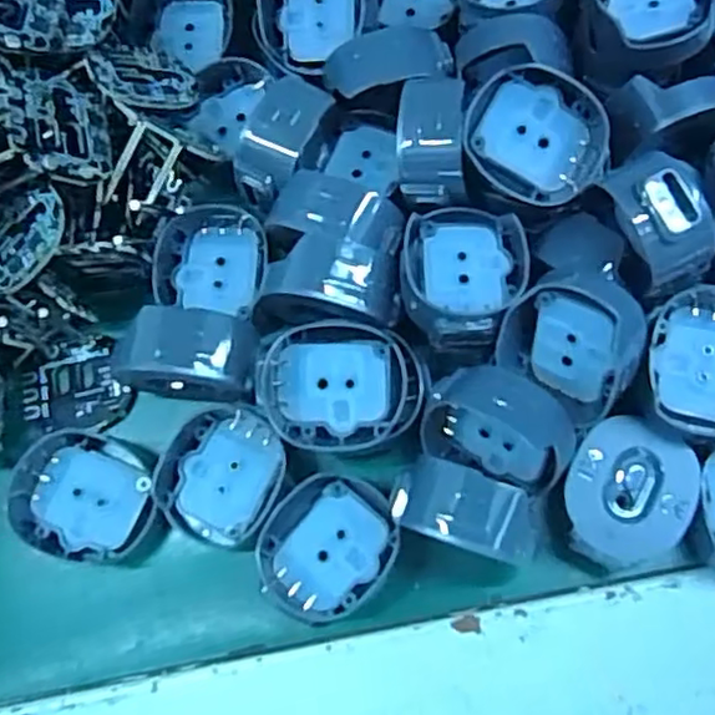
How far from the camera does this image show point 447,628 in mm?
154

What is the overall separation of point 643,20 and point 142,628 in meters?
0.163

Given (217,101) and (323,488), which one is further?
(217,101)

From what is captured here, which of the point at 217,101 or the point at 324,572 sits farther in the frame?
the point at 217,101

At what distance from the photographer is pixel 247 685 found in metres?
0.156

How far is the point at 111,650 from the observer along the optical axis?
0.161m

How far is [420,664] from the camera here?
153mm

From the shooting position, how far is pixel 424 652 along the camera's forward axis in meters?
0.154

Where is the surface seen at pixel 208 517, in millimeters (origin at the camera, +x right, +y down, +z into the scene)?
(-30, 33, 160)

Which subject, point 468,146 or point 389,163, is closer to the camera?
point 468,146

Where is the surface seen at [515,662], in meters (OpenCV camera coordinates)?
(0.032, 0.061, 0.151)

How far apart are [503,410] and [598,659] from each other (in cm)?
5.4

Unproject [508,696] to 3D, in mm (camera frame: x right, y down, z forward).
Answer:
(30, 67, 150)

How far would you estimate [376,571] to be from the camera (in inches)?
5.99

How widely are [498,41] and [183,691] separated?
0.149 meters

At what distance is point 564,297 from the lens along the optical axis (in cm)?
13.7

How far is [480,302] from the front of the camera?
0.151 metres

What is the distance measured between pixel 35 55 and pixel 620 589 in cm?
16.6

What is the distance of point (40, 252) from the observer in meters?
0.153

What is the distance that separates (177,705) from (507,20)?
0.156 m
